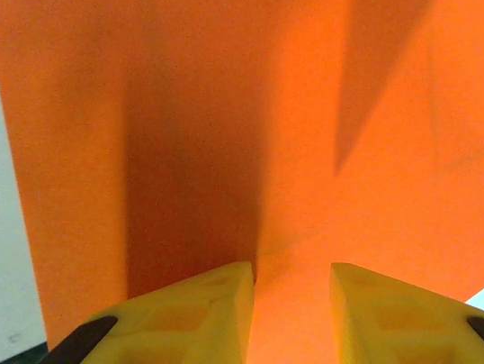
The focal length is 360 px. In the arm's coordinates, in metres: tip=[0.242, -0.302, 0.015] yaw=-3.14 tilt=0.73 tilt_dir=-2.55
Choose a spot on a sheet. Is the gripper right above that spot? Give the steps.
Sheet: pixel (267, 94)
Spot straight below the gripper: (268, 267)
Gap right in the image ≈ -0.002 m
Gap up in the image ≈ 0.049 m
Image right, in the arm's axes = (cos(yaw), sin(yaw)) = (cos(-3.14), sin(-3.14)) = (-1.000, -0.002)
Image up, in the arm's axes = (-sin(yaw), cos(yaw)) = (0.002, -1.000)
Move = gap right × image right + gap up × image up = -0.002 × (-1.000, -0.002) + 0.049 × (0.002, -1.000) = (0.002, -0.049) m
Goal = tip + move = (0.242, -0.302) + (0.002, -0.049) = (0.244, -0.351) m
Length of the move = √(0.002² + (-0.049)²) = 0.049 m
Lined up (within 0.02 m)? 0.049 ≥ 0.02, so no
